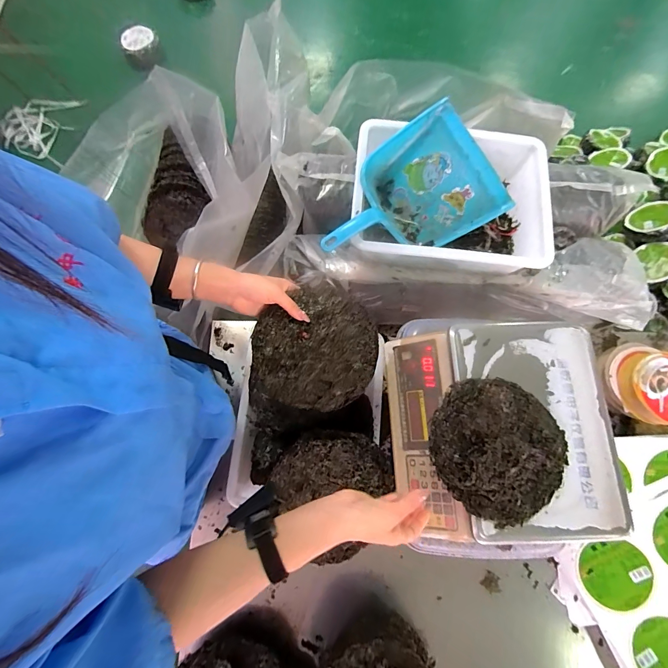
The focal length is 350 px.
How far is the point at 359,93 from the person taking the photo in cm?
90.5

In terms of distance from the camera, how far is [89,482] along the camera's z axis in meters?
0.244

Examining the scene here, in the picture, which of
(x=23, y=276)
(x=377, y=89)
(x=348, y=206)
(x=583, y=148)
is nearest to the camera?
(x=23, y=276)

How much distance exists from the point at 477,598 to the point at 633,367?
0.568 metres

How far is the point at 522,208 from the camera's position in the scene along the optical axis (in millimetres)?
682

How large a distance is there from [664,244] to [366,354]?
4.031 ft

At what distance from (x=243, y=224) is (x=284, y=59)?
0.406 m

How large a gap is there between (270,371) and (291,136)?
561 millimetres

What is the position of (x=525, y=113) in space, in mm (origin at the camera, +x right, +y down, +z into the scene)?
(441, -507, 813)

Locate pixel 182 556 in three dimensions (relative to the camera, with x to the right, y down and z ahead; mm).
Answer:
(-169, 249, 394)

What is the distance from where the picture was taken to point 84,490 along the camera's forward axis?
0.789 ft

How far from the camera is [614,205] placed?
768mm

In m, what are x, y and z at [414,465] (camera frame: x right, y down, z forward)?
(0.133, 0.217, 0.582)

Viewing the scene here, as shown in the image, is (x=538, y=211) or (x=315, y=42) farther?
(x=315, y=42)

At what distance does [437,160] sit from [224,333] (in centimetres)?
57.9

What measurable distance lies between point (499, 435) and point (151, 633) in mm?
452

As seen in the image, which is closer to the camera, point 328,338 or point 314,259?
point 328,338

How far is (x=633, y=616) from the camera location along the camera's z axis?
2.241 feet

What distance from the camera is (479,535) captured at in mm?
499

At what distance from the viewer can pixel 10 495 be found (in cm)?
20.1

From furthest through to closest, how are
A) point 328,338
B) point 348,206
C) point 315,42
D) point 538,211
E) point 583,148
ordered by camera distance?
point 315,42, point 583,148, point 348,206, point 538,211, point 328,338

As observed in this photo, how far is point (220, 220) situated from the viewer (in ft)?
2.669

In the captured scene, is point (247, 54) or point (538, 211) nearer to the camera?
point (538, 211)
